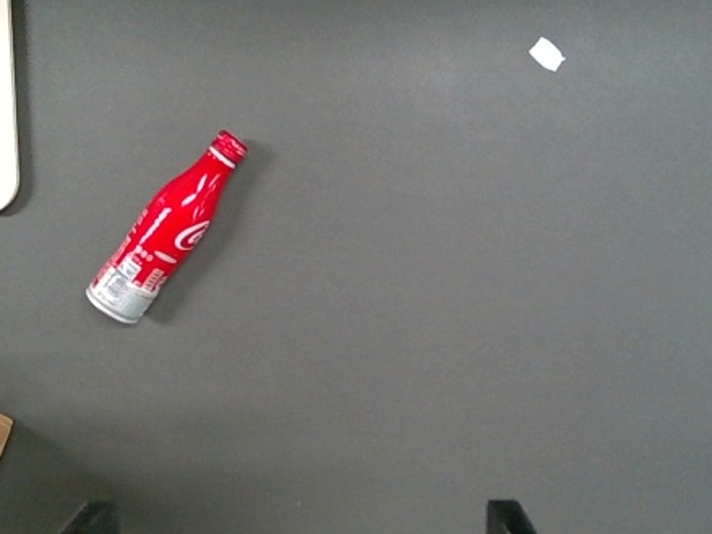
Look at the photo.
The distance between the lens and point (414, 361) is 58.3 centimeters.
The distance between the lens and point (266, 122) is 56.8 centimeters.
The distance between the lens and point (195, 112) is 56.6 centimeters.
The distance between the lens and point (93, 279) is 52.7 centimeters.
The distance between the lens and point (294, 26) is 56.3 centimeters.
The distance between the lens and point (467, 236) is 57.7 centimeters.
